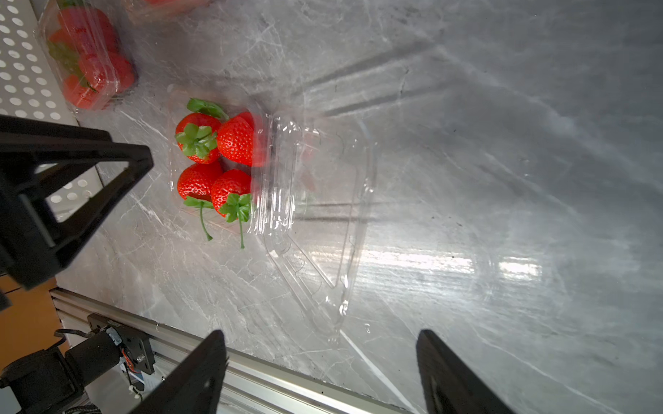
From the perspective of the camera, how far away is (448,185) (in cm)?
15.5

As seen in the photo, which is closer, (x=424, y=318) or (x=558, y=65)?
(x=558, y=65)

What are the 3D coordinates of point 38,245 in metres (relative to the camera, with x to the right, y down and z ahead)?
(-0.147, 0.018, 0.115)

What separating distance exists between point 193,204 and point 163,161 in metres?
0.095

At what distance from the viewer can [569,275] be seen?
0.141 metres

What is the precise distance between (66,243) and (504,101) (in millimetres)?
248

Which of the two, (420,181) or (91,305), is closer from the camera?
(420,181)

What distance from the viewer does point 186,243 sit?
0.930ft

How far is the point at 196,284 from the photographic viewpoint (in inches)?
11.54

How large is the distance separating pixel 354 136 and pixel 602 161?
0.129 metres

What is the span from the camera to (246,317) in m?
0.267

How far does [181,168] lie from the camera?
0.257m

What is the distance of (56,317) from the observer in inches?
22.51

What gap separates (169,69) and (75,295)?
0.551 metres

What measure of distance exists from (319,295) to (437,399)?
0.143 meters

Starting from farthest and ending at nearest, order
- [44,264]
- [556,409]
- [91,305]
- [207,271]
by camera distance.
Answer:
[91,305]
[207,271]
[556,409]
[44,264]

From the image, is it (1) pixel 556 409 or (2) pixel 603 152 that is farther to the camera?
(1) pixel 556 409

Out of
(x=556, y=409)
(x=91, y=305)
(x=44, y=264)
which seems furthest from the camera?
(x=91, y=305)

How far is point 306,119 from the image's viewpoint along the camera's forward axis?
0.606 feet

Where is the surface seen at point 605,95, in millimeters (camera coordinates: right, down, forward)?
(130, -49, 120)

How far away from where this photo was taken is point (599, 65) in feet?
0.388

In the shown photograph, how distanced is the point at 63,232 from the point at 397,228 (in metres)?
0.198

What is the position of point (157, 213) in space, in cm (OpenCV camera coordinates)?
(-21.8, 0.8, 29.5)
